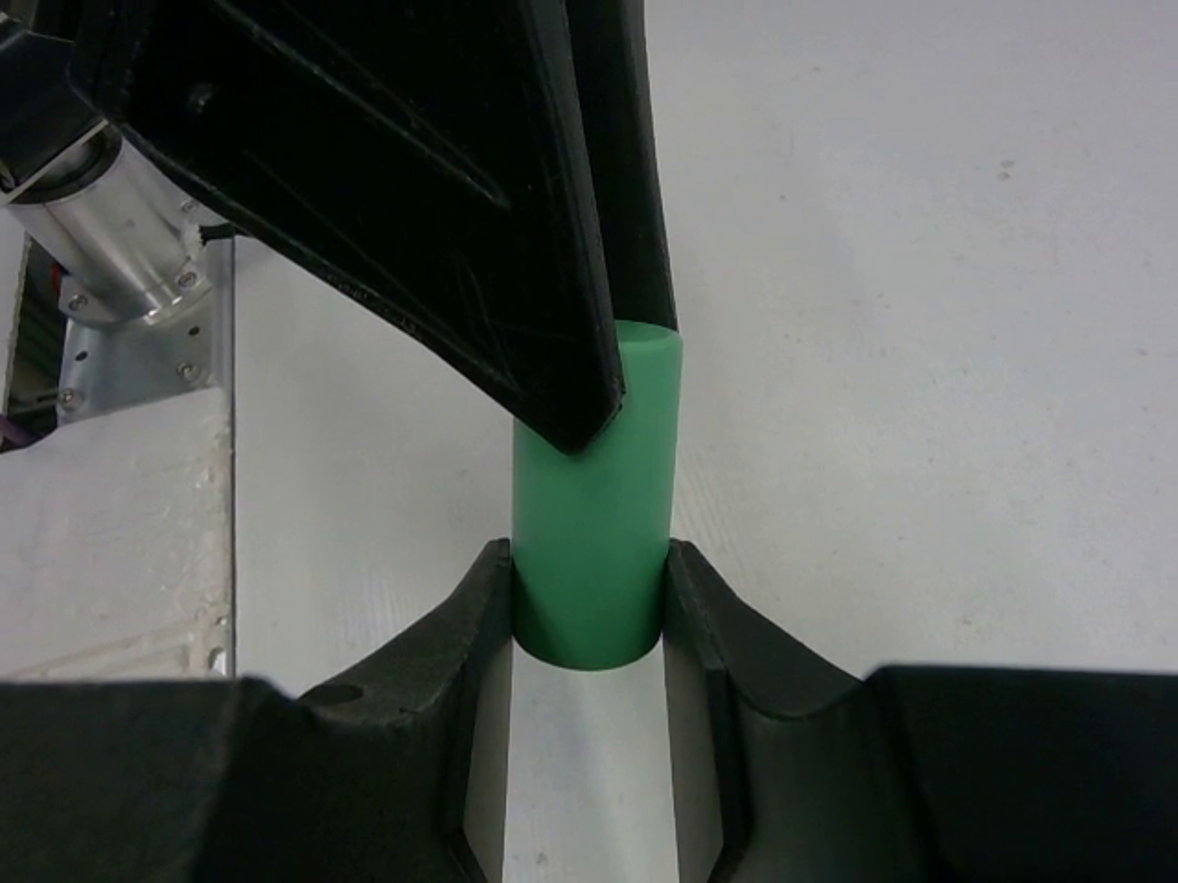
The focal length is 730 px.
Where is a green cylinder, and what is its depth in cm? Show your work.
Location: (591, 510)
Opposite edges: (514, 489), (670, 500)
Size in the image = sqrt((670 - 514)^2 + (500 - 489)^2) = 156 px
Actual size ≈ 2.8 cm
Depth = focal length * actual size / size in the image = 730 * 2.8 / 156 = 13.1 cm
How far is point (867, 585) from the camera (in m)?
0.315
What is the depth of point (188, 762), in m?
0.032
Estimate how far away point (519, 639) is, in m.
0.136
